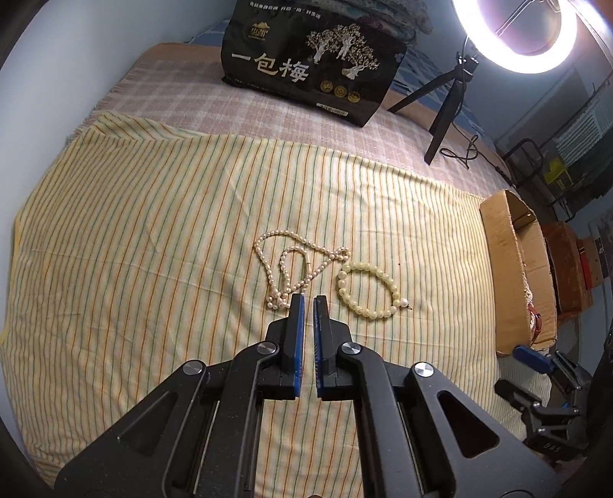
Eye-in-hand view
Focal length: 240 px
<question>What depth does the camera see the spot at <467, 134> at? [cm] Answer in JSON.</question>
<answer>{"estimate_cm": 47.7}</answer>
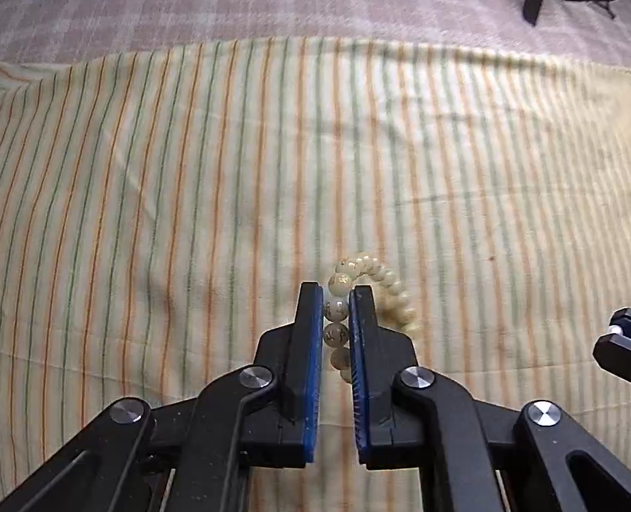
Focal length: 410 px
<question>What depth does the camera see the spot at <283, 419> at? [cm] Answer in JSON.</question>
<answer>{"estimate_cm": 7.8}</answer>
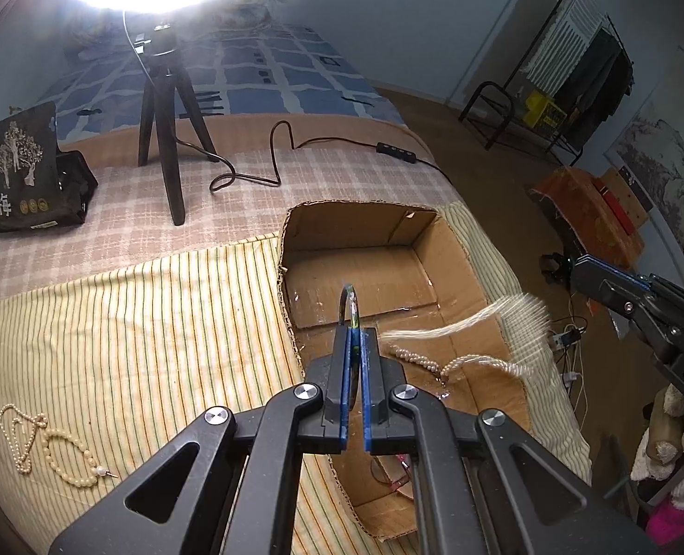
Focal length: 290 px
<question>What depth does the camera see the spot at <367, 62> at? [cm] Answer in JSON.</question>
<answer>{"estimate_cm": 132.8}</answer>
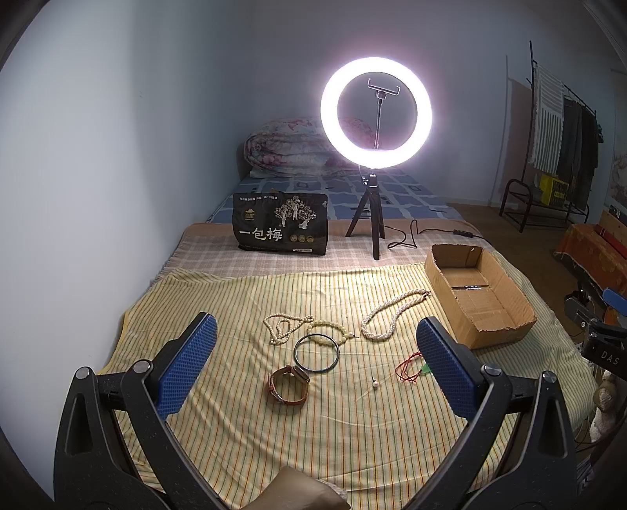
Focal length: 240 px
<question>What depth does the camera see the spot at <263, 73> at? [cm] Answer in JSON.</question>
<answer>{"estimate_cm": 132.4}</answer>
